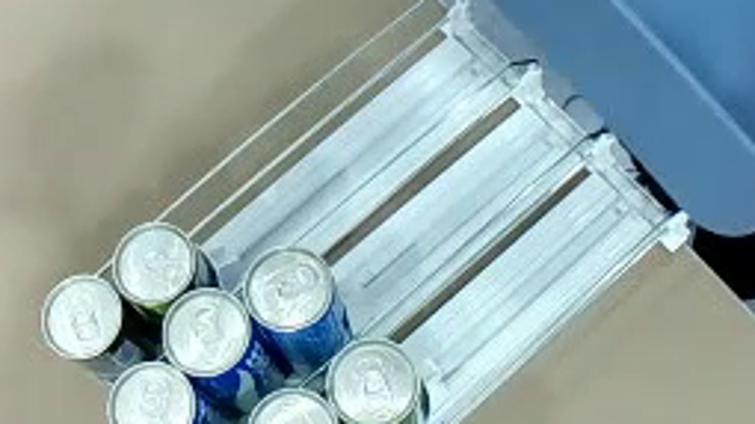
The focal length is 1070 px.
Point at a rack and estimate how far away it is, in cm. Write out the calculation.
Position in the image: (469, 217)
Edge pixels: (242, 146), (477, 404)
Size in pixels = √((477 − 242)² + (404 − 146)²) = 349 px
Physical size ≈ 25.9 cm
Depth = focal length × physical size / size in pixels = 1070 × 25.9 / 349 = 79.4 cm
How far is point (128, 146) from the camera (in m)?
0.785
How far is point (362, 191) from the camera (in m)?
0.766
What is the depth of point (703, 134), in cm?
45.5
